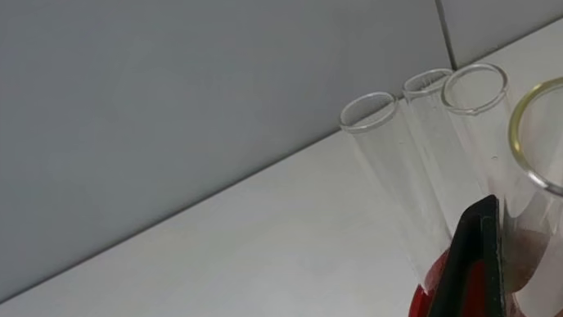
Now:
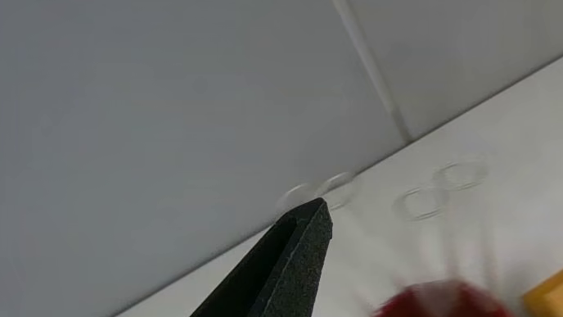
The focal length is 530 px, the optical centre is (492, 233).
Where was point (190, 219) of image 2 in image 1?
[199, 142]
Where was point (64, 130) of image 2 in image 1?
[44, 7]
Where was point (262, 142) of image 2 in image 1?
[290, 51]
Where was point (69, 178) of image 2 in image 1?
[52, 74]
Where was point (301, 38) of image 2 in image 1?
out of view
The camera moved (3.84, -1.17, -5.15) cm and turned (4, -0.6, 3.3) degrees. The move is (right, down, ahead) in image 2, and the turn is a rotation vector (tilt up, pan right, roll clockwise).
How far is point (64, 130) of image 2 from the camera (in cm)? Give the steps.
Match in image 1: (44, 7)
Lens distortion: too large to triangulate
Estimated depth ~ 26.4 cm
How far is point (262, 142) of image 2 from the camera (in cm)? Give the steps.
Match in image 1: (290, 51)
Lens distortion: small
With the camera's turn undone = (290, 51) rotated by (-4, 0.6, -3.3) degrees = (292, 103)
Parallax in y = 103 - 142 = -39 px
Pixels from centre = 103 - 233 = -130 px
Depth = (focal length * move down - pixels from centre * move ahead) / parallax = (530 * (-1.17) - (-130) * (-5.15)) / (-39) = (-620.1 - 669.5) / (-39) = -1289.6 / (-39) = 33.1 cm
